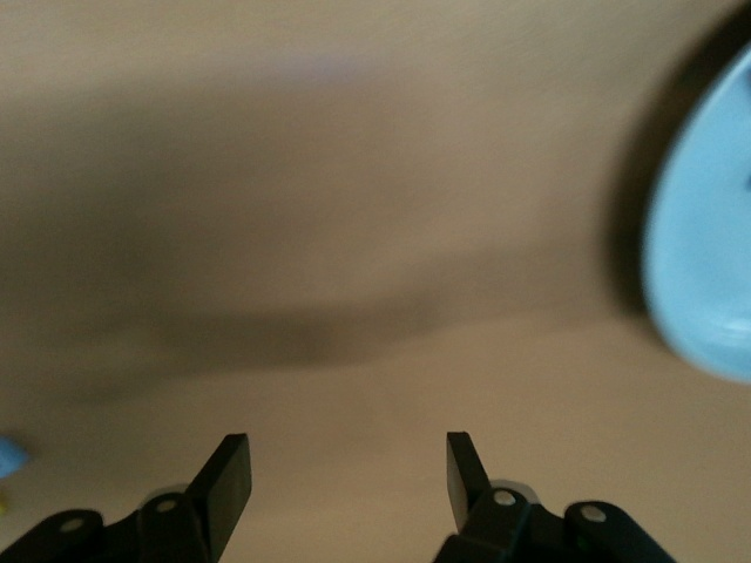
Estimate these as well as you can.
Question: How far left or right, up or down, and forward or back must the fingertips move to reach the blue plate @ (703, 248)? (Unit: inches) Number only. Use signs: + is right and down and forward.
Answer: (+6.6, -2.8, +2.4)

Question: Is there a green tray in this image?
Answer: Nope

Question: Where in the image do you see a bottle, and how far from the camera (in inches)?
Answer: Not in frame

